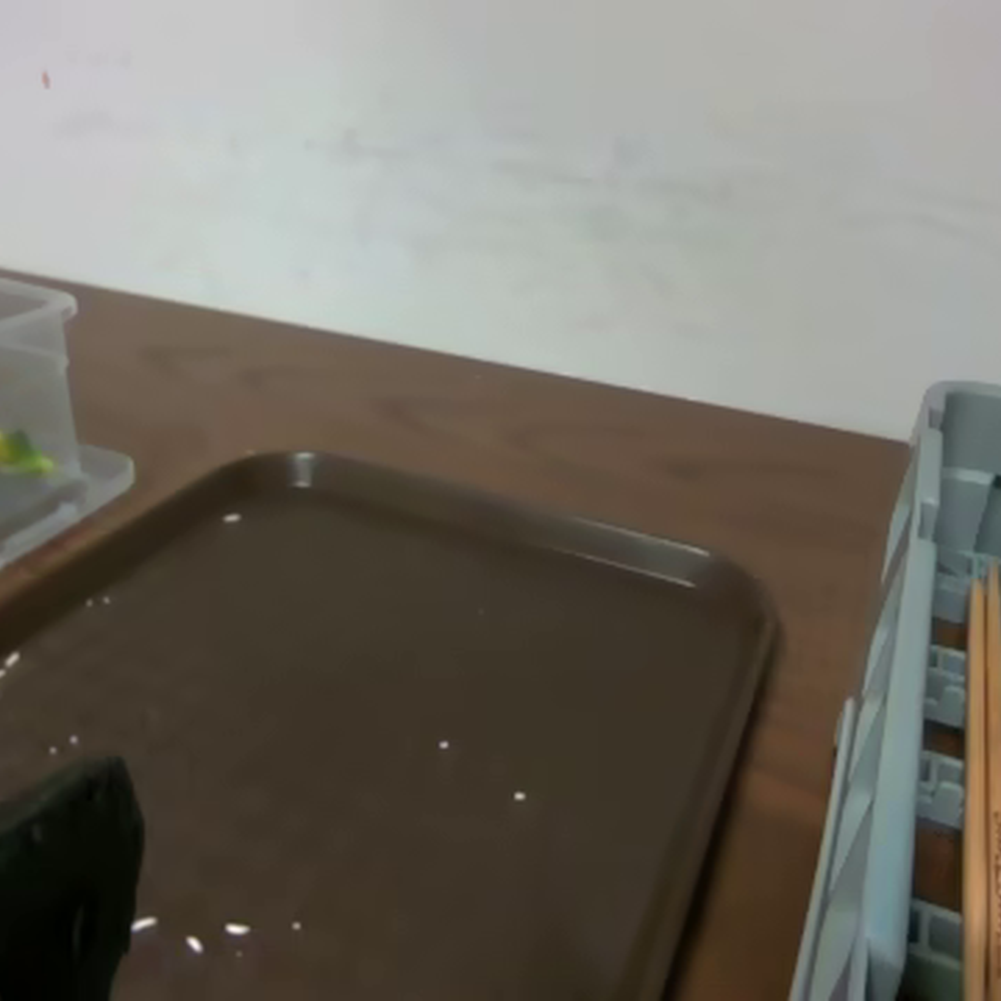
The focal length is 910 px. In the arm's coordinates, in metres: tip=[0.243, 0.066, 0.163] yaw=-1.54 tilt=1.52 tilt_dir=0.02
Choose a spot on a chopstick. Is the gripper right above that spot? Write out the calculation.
Chopstick: at (974, 880)
Going straight down, the gripper lands: below the picture
Error right in the picture: about 0.130 m
Error up in the picture: about 0.121 m
Picture right, in the arm's axes = (cos(yaw), sin(yaw)) = (cos(-1.54), sin(-1.54)) = (0.031, -1.000)
Picture up, in the arm's axes = (-sin(yaw), cos(yaw)) = (1.000, 0.031)
Move = error right * picture right + error up * picture up = 0.130 * (0.031, -1.000) + 0.121 * (1.000, 0.031) = (0.125, -0.126) m
Target = tip + move = (0.243, 0.066) + (0.125, -0.126) = (0.368, -0.060) m
Length of the move = sqrt(0.125^2 + (-0.126)^2) = 0.177 m
Lined up (within 0.02 m)? 0.177 >= 0.02, so no
